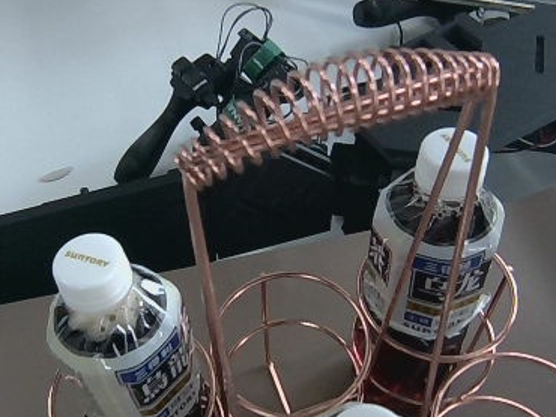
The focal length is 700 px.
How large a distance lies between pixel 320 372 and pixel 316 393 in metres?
0.02

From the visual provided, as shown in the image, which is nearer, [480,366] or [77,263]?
[77,263]

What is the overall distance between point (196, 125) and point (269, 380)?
0.30 meters

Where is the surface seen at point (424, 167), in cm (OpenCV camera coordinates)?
(6.5, -1.8, 31.4)

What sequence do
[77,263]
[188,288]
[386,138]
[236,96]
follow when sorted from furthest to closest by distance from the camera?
[236,96] > [386,138] > [188,288] > [77,263]

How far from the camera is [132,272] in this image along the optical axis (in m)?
0.31

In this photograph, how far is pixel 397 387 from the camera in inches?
16.37

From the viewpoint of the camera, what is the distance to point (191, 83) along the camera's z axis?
0.66 metres

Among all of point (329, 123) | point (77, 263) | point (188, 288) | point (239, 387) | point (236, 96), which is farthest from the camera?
point (236, 96)

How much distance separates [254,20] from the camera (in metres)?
0.88

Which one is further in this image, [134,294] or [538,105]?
[538,105]

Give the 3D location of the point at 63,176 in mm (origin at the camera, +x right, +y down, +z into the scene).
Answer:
(-224, -34, 725)

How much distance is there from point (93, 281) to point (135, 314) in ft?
0.10

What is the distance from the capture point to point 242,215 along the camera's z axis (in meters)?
0.58

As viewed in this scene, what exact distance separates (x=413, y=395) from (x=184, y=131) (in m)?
0.41

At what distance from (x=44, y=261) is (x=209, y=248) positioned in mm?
137

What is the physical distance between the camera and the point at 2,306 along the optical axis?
51.3 cm

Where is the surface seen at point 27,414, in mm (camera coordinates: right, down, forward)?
(-170, 141, 462)

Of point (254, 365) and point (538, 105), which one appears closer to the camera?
point (254, 365)

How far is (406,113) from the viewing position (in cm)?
18.8

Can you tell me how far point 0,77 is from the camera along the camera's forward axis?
2.695 ft

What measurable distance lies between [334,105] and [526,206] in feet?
1.38

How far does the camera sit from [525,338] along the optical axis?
1.622ft
